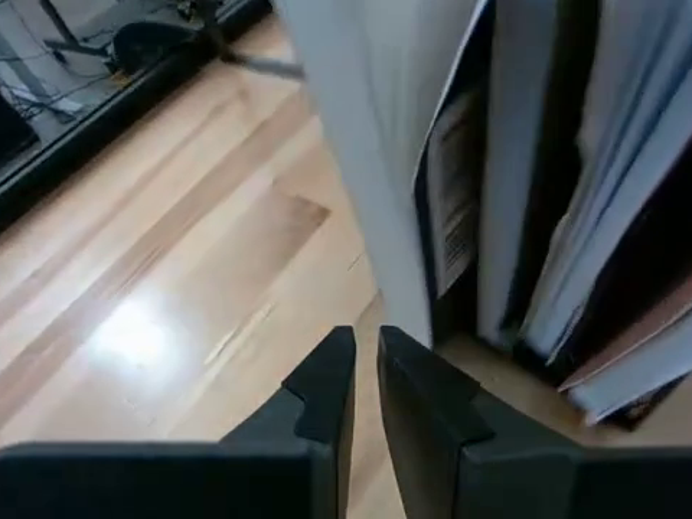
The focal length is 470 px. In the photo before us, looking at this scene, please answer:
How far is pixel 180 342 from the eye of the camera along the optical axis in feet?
0.666

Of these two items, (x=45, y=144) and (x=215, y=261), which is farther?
(x=45, y=144)

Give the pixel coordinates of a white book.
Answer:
(362, 173)

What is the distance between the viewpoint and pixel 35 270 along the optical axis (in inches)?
10.10

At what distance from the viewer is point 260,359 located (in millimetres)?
189

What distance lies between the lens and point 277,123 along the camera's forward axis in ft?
0.956

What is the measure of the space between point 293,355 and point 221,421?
0.037 metres

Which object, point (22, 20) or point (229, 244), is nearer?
point (229, 244)

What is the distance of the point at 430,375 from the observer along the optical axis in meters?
0.079

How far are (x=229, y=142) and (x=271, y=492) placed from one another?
0.279 m

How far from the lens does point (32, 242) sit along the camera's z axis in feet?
0.895

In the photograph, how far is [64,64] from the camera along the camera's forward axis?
2.308m

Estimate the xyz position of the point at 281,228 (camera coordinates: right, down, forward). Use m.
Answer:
(-0.032, -0.015, 0.233)

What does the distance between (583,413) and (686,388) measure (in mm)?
32

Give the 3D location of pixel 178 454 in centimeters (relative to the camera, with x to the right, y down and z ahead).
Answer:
(-1.3, 1.5, 3.4)

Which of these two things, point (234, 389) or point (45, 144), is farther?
point (45, 144)

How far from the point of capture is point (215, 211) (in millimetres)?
252

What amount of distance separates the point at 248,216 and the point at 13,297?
0.139 meters
